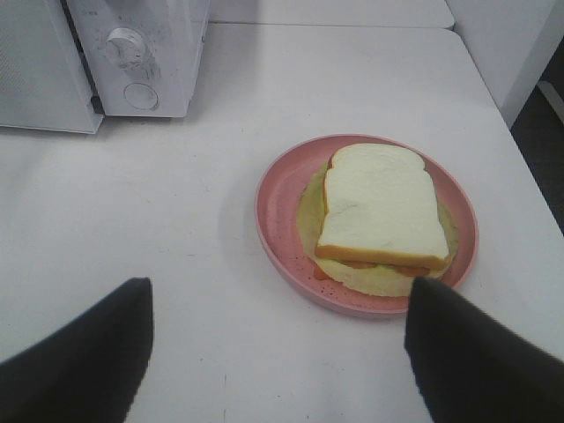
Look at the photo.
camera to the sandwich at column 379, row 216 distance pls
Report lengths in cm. Close to 38.6 cm.
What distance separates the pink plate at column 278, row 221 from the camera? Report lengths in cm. Somewhere near 43.3 cm.
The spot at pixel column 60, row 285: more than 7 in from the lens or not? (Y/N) Y.
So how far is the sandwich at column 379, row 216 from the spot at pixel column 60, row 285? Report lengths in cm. It comes to 28.6 cm.
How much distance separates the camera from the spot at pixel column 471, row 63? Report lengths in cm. The depth is 63.8 cm.
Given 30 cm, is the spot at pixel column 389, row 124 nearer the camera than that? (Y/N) N.
